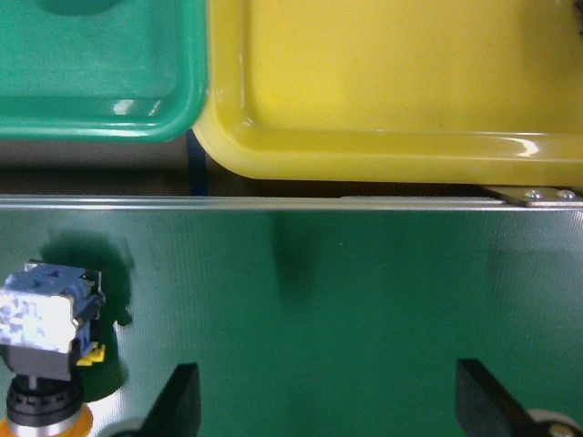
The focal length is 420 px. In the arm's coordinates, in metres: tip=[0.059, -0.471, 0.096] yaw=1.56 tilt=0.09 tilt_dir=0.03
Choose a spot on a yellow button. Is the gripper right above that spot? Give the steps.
Yellow button: pixel (41, 356)
Where the gripper would land: (319, 330)
Gap right in the image ≈ -0.113 m
Gap up in the image ≈ 0.002 m
Image right, in the arm's axes = (cos(yaw), sin(yaw)) = (cos(1.56), sin(1.56)) = (0.011, 1.000)
Image up, in the arm's axes = (-sin(yaw), cos(yaw)) = (-1.000, 0.011)
Move = gap right × image right + gap up × image up = -0.113 × (0.011, 1.000) + 0.002 × (-1.000, 0.011) = (-0.003, -0.113) m
New position = tip + move = (0.059, -0.471) + (-0.003, -0.113) = (0.056, -0.584) m
Length of the move = √((-0.003)² + (-0.113)²) = 0.113 m
Lined up (within 0.02 m)? 0.113 ≥ 0.02, so no
